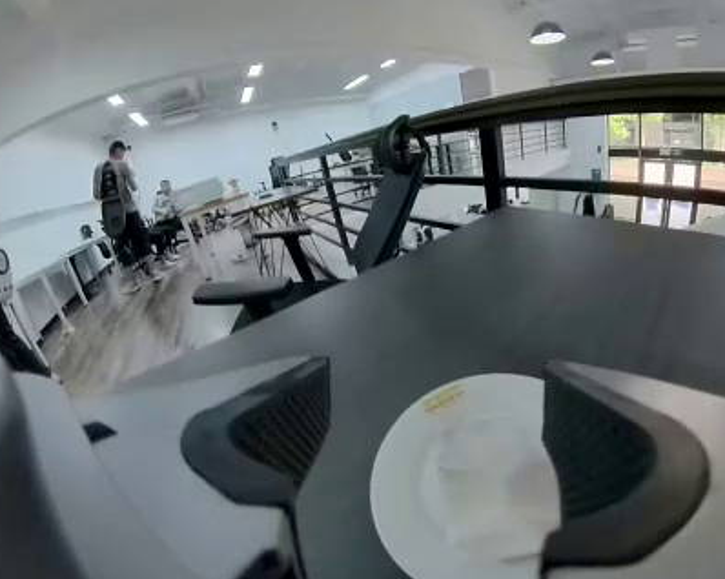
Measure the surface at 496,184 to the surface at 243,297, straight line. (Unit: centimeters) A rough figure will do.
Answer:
74
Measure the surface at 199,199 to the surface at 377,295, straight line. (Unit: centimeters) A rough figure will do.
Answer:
335
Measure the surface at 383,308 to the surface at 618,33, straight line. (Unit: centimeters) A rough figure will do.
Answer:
773
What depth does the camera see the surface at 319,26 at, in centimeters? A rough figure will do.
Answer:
253
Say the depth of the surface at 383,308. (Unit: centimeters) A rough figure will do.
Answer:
36
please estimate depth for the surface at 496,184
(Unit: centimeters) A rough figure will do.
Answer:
70
